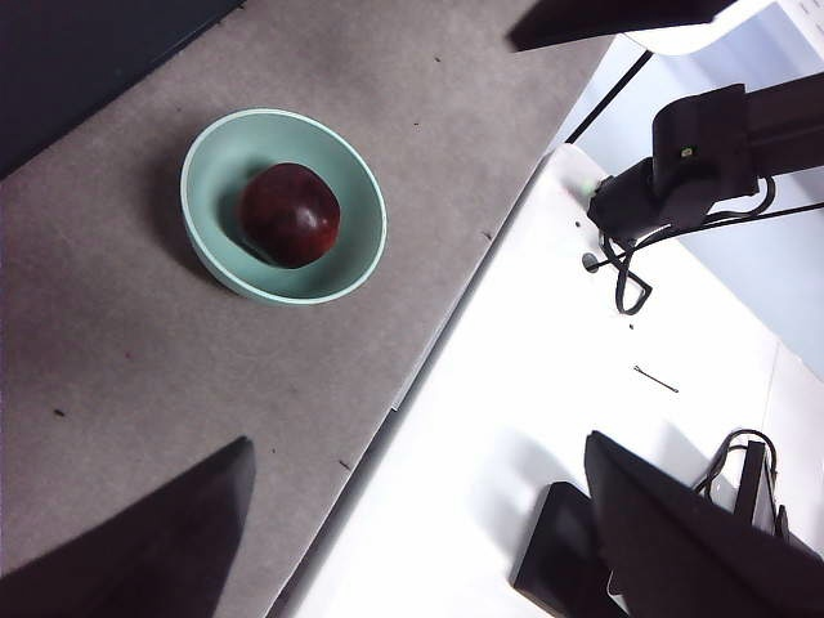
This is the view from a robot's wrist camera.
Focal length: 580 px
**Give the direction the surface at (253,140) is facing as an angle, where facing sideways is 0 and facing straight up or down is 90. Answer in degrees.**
Approximately 22 degrees.

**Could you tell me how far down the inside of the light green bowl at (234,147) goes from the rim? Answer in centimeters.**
Approximately 5.0cm.

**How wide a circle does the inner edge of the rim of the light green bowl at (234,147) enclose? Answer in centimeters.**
Approximately 11.2cm.

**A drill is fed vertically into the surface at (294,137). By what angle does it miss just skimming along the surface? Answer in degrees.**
Approximately 15 degrees.

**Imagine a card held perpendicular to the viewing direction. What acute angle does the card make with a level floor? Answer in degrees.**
Approximately 33 degrees.

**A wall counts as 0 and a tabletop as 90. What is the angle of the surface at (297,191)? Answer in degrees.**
Approximately 83 degrees.

